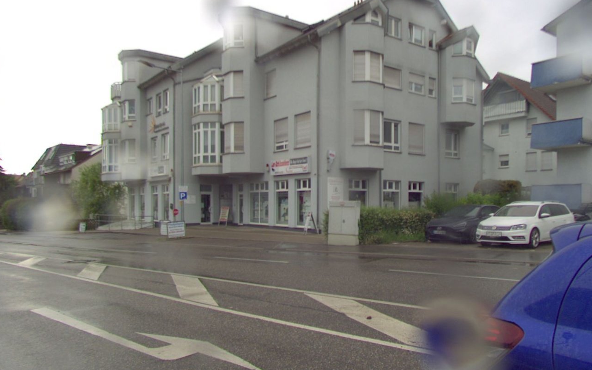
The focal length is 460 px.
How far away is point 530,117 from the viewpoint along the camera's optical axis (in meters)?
37.4

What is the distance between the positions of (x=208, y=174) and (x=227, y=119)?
3521 mm

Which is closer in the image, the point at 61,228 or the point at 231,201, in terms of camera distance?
the point at 231,201

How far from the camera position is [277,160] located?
25202 millimetres

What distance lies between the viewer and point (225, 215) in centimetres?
2887

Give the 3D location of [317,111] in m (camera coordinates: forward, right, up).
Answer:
(22.09, 1.06, 3.39)

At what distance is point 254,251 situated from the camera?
1596 cm

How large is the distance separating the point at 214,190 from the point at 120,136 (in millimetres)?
9776

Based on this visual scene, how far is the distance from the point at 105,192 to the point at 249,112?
2062 cm

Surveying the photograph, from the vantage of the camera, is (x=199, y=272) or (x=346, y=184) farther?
(x=346, y=184)

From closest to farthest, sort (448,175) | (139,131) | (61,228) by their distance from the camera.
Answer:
1. (448,175)
2. (139,131)
3. (61,228)

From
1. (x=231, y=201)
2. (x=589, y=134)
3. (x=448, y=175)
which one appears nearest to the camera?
(x=589, y=134)

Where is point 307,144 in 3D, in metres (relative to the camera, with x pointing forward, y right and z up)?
(23.02, 0.58, 1.95)

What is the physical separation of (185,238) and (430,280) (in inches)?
630

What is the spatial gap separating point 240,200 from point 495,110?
24.1 m

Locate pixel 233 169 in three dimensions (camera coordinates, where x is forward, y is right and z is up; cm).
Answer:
(2585, -347, 85)

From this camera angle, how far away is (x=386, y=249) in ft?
53.7

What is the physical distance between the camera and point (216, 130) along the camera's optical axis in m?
27.5

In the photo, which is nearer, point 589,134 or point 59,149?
point 589,134

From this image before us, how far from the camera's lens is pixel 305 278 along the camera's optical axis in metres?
9.43

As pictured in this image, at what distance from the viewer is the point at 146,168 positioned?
3340 centimetres

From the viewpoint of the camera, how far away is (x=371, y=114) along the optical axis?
73.5 feet

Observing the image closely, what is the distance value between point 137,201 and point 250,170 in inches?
529
